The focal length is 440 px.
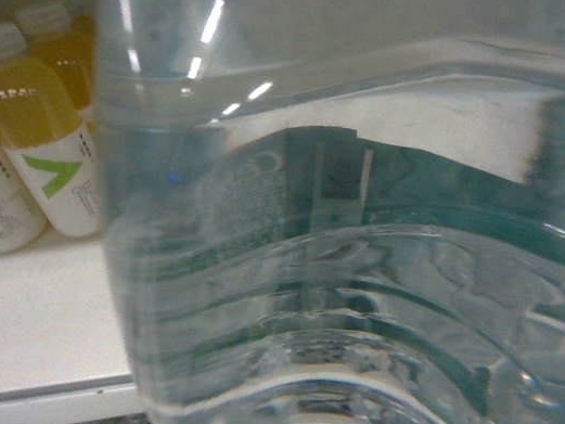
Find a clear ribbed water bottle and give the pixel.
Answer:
(377, 262)

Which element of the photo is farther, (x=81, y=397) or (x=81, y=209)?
(x=81, y=209)

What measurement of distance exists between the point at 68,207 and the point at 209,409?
1.057ft

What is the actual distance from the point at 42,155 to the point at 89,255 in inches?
4.09

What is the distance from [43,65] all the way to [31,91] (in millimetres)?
22

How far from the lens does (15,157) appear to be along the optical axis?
1.159 ft

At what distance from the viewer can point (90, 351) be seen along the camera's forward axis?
0.322 meters

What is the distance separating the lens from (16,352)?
1.089 ft

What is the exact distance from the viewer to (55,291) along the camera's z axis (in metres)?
0.376

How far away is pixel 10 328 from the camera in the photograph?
35.2 cm

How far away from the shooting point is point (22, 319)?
35.7 cm

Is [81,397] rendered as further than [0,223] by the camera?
No

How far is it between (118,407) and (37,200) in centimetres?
18.9

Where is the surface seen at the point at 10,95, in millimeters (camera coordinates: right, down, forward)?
(-195, -83, 316)

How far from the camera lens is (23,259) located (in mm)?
412

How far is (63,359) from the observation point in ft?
1.053

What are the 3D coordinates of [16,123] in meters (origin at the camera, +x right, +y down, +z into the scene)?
(-0.199, -0.067, 0.330)
